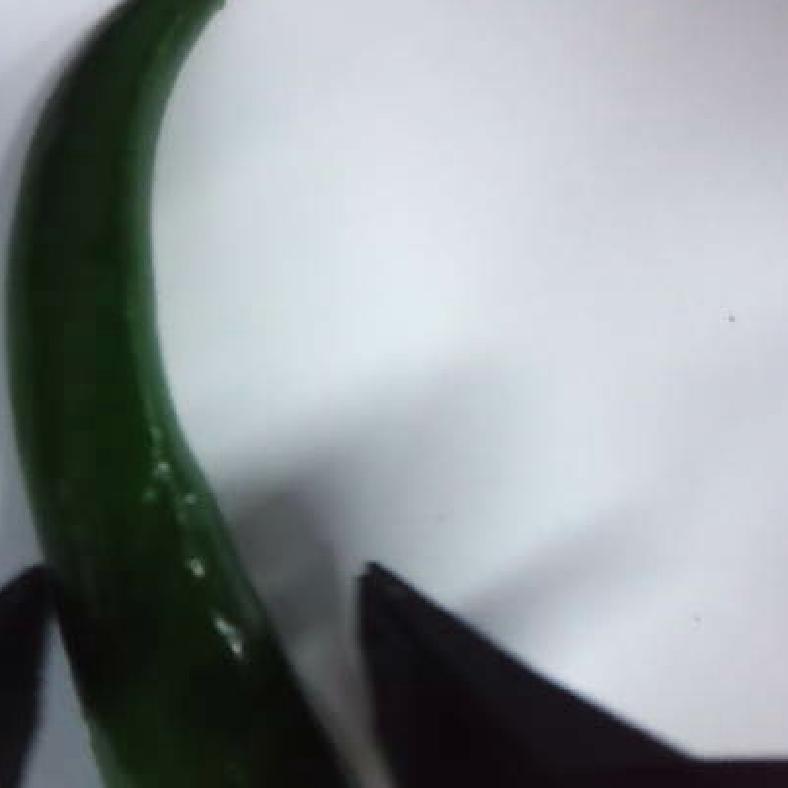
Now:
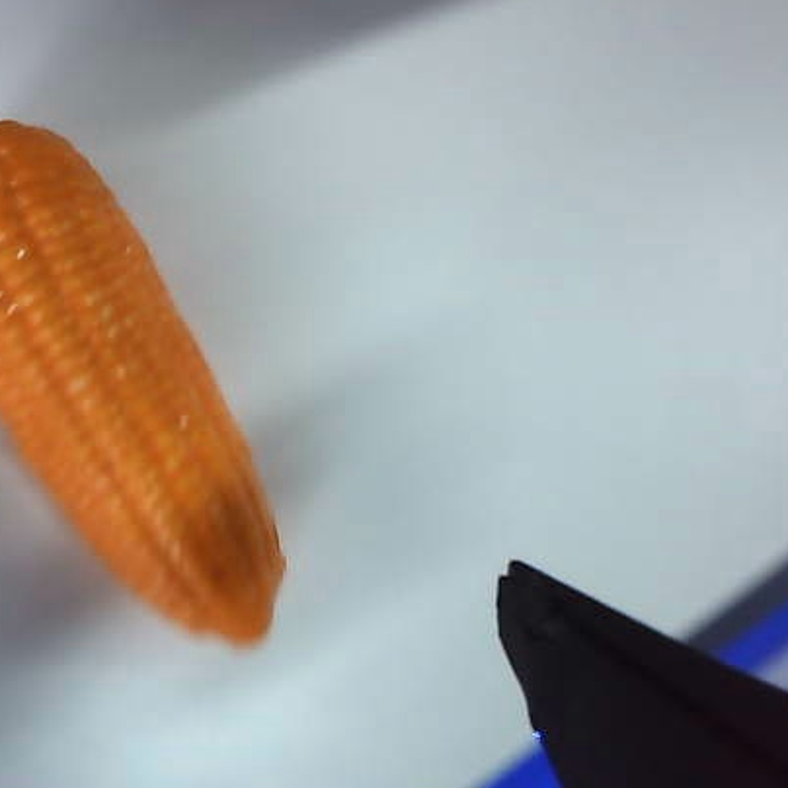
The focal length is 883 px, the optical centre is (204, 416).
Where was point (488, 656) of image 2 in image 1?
out of view
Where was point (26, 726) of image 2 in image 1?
out of view
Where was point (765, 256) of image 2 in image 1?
out of view
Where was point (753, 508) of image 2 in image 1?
out of view
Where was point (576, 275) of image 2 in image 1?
out of view
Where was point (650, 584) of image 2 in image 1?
out of view
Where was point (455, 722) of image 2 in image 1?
out of view
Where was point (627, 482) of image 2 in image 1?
out of view
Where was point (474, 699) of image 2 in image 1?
out of view
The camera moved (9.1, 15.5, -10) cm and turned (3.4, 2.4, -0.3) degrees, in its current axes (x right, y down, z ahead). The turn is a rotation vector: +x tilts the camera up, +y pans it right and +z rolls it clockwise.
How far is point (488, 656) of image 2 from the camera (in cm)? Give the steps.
Match in image 1: out of view, so can't triangulate
Depth ≈ 25.2 cm
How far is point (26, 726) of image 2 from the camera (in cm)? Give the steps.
Match in image 1: out of view, so can't triangulate
Depth ≈ 23.0 cm
